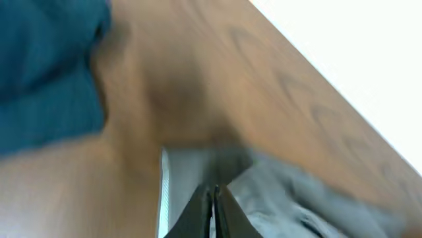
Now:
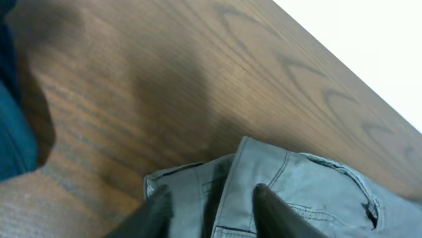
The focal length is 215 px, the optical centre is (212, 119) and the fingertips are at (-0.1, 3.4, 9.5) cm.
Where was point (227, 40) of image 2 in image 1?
[236, 56]
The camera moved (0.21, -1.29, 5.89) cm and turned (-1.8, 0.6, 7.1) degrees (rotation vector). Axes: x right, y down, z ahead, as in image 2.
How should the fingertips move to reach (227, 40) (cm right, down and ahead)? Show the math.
Same point in image 1: (236, 56)
Lens distortion: small
Without the rotation = (236, 56) rotated by (1.8, -0.6, -7.1) degrees = (225, 46)
Disparity in y = 46 - 40 = 6 px, too small to triangulate
Depth by eye: about 25.6 cm
Right of the camera = (x - centre x) * depth / focal length = (227 - 212) * 25.6 / 215 = 1.8 cm
Down from the camera = (y - centre y) * depth / focal length = (40 - 119) * 25.6 / 215 = -9.4 cm
From the fingertips = (right, down, depth) - fingertips = (1.8, -9.4, 25.6) - (-0.1, 3.4, 9.5) = (1.9, -12.8, 16.1) cm
Between the fingers? no
